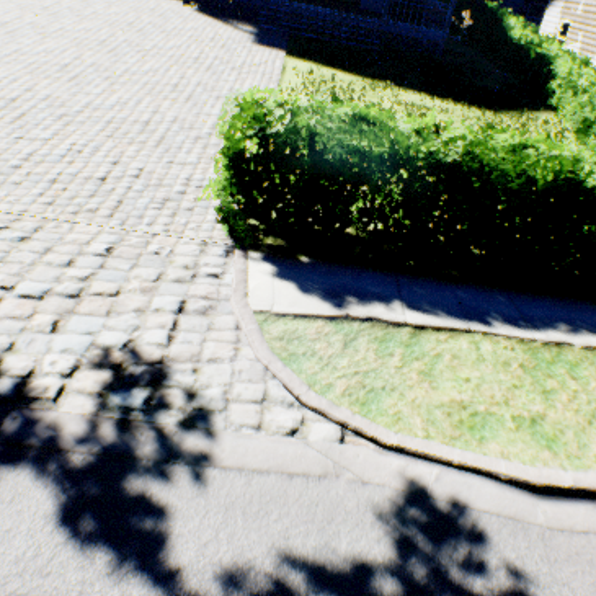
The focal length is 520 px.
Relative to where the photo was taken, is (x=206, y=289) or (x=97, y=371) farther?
(x=206, y=289)

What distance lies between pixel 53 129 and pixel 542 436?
357 inches

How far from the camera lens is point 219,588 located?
375cm

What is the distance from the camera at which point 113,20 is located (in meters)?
15.7

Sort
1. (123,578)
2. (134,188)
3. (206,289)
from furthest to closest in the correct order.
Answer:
(134,188) > (206,289) > (123,578)

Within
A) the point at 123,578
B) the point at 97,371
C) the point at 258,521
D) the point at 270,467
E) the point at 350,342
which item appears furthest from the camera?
the point at 350,342

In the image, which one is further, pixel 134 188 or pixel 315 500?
pixel 134 188

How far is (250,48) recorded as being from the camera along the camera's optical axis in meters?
15.8

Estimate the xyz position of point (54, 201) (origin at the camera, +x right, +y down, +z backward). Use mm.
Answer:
(-3453, -1427, -7629)

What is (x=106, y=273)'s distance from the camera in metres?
6.38

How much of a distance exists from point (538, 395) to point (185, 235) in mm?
4946

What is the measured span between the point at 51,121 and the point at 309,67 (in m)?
8.63

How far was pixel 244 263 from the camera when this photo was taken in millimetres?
6942

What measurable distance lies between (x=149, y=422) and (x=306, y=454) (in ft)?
4.49

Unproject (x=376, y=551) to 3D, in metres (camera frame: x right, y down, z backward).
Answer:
(0.60, 1.83, -4.09)

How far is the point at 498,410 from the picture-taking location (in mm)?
5355

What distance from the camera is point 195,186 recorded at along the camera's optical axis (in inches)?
337

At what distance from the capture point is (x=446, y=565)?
160 inches

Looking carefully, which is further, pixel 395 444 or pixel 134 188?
pixel 134 188

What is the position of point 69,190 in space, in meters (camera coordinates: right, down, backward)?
(-3.38, -1.66, -7.92)

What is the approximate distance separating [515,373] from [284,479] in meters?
2.98

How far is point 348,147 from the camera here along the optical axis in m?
6.48

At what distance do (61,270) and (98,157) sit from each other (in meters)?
3.30
